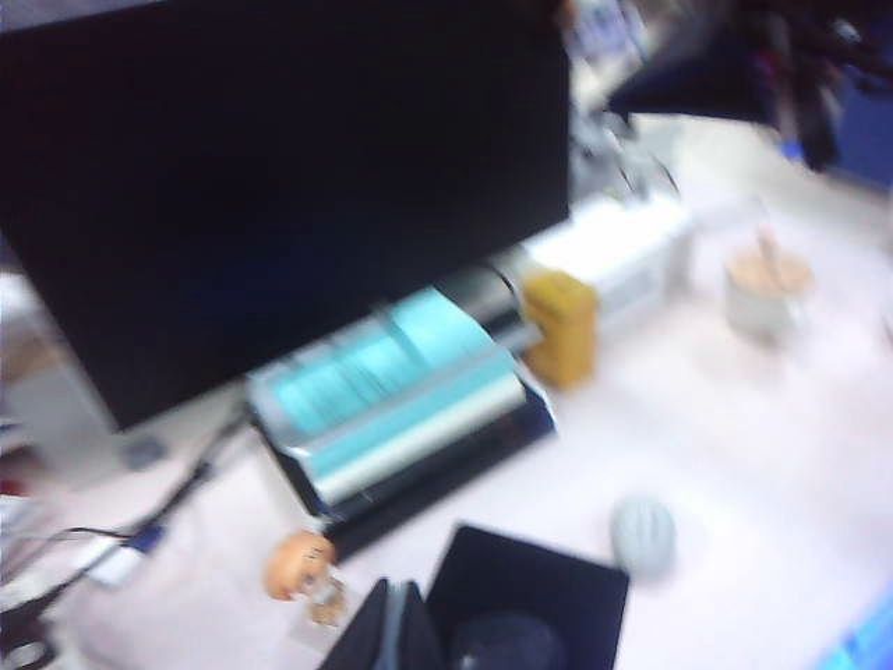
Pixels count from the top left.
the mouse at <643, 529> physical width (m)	0.06
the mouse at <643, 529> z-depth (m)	0.59
